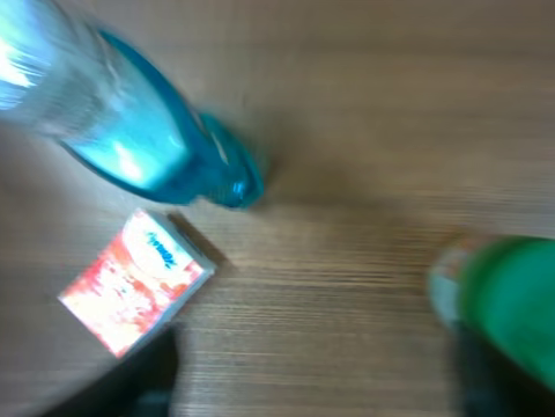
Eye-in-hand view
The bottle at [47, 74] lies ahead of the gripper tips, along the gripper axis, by 0.017 m.
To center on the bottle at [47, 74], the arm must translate left.
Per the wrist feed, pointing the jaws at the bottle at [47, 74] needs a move up.
